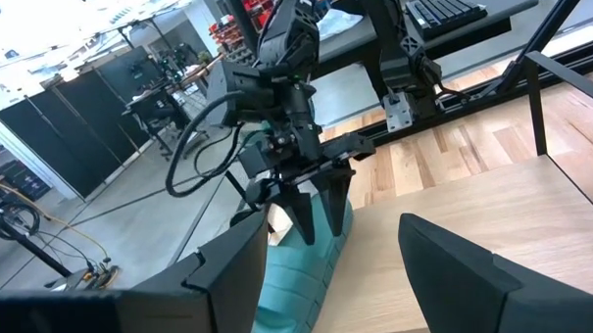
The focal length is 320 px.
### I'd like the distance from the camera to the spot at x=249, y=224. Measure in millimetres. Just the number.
94

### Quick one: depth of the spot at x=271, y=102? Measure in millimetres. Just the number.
385

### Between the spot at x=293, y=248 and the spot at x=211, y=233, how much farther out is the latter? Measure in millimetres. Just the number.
1934

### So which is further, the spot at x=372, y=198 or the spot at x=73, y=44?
spot at x=73, y=44

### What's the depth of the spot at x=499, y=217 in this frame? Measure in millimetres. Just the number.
342

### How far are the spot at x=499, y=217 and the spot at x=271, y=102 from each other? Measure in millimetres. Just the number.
291

